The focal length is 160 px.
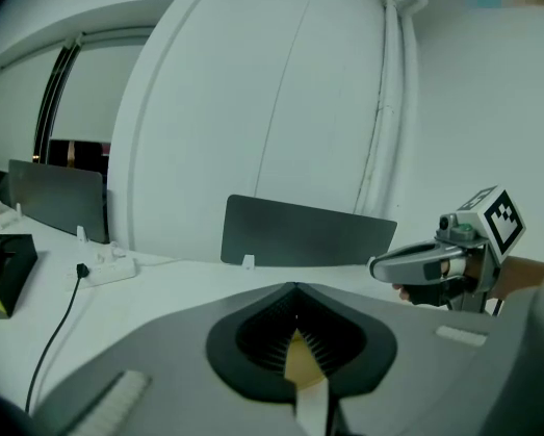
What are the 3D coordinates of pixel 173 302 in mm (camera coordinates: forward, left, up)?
(346, 248, -210)

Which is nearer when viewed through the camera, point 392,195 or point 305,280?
point 305,280

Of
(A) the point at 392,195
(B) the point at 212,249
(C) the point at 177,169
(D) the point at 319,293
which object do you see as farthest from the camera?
(A) the point at 392,195

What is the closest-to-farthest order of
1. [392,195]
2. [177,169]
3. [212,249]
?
1. [177,169]
2. [212,249]
3. [392,195]

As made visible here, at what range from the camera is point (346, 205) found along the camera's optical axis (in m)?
0.711

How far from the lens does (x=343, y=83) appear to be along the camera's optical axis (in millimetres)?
528

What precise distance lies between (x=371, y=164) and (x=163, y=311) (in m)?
0.926

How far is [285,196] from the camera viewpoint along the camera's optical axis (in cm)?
62.7

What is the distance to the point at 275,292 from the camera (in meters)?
0.098

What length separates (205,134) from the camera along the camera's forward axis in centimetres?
49.6

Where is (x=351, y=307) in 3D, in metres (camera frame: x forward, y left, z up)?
(0.067, -0.038, -0.045)

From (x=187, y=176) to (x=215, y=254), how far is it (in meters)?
0.317

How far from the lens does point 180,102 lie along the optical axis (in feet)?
1.447

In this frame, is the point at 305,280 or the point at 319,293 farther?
the point at 305,280

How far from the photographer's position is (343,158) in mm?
636

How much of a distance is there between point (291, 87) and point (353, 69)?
376mm

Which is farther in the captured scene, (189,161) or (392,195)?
(392,195)

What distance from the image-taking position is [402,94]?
59.2 cm

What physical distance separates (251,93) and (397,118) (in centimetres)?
82.7

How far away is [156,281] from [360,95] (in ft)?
3.573

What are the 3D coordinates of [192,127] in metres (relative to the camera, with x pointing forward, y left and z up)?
(0.478, 0.284, 0.307)

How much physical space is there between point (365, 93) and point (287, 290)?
0.927 m

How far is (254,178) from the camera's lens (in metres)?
0.578
